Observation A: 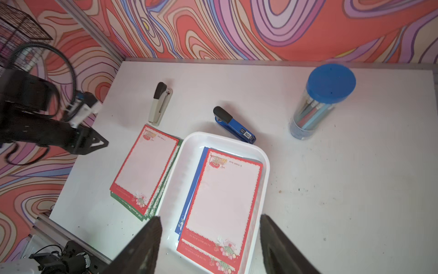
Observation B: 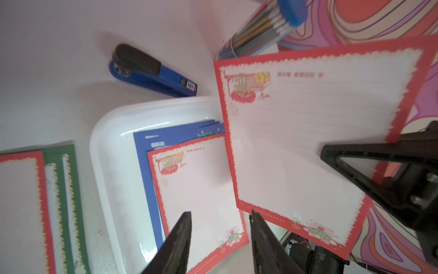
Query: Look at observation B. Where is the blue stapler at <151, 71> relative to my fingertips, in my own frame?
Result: 11.3 centimetres left, 6.2 centimetres up, 20.9 centimetres forward
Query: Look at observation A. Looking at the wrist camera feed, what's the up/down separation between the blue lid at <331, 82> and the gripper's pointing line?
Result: 4.9 centimetres up
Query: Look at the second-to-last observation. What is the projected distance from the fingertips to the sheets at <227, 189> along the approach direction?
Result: 27.2 centimetres
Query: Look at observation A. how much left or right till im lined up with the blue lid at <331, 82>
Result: 20.3 centimetres right
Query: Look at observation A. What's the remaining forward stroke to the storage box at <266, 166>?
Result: 24.4 centimetres
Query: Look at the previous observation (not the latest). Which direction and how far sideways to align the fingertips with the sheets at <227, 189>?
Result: 4.3 centimetres right
